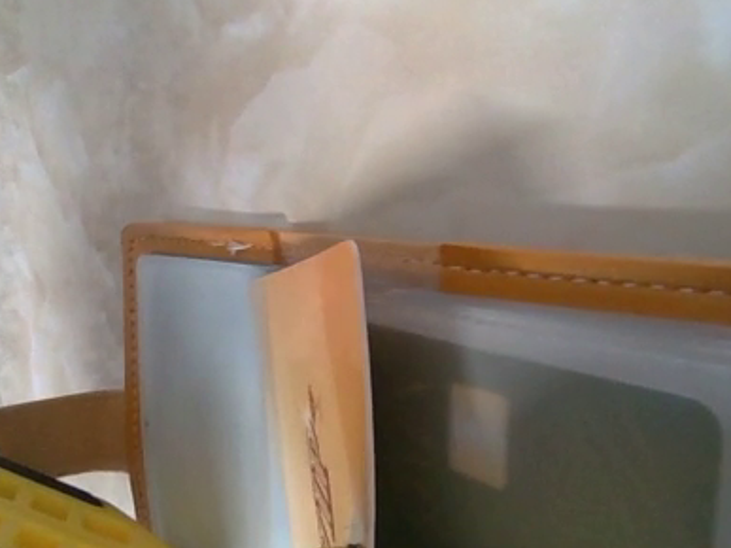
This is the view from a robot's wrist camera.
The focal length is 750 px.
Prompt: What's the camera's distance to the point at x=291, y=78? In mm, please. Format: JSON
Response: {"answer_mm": 127}

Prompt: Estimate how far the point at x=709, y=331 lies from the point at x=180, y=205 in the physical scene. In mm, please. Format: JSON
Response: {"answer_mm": 117}

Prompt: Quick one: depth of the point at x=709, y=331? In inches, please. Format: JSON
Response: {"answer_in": 2.8}

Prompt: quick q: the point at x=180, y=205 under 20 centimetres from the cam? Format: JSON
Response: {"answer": true}

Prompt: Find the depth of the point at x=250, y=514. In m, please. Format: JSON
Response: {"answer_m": 0.137}

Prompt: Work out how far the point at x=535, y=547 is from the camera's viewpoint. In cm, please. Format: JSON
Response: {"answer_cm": 8.2}

